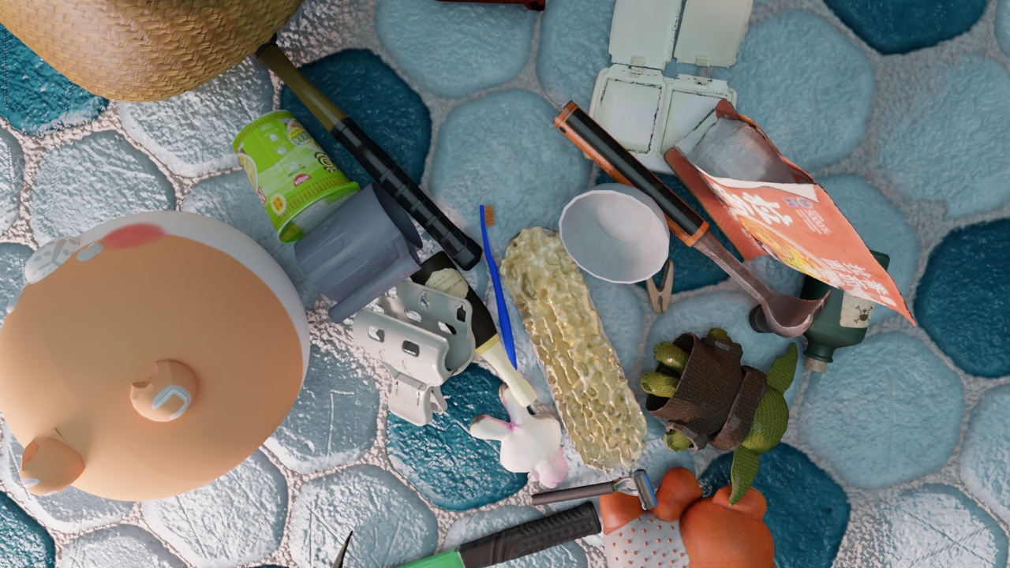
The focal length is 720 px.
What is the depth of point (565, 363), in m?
0.726
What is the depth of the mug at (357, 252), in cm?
72.8
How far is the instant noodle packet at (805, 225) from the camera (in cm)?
62.7
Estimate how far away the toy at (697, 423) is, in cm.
74.0
